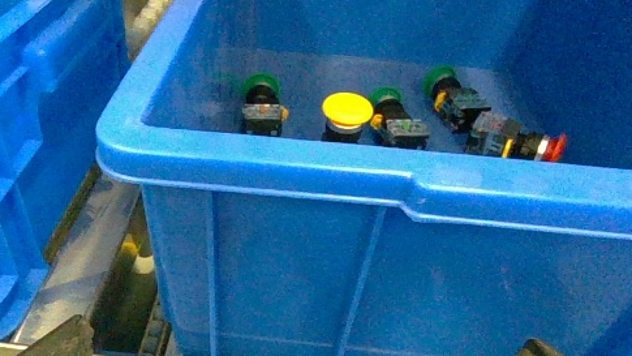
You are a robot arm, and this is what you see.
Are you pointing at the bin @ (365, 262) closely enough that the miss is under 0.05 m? no
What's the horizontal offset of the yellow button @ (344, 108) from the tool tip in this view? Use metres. right 0.065
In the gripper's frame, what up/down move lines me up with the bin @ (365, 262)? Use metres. down 0.051
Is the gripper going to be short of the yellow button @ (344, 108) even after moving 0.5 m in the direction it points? no
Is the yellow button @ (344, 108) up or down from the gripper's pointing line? down
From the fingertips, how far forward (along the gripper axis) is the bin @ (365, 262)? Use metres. 0.101
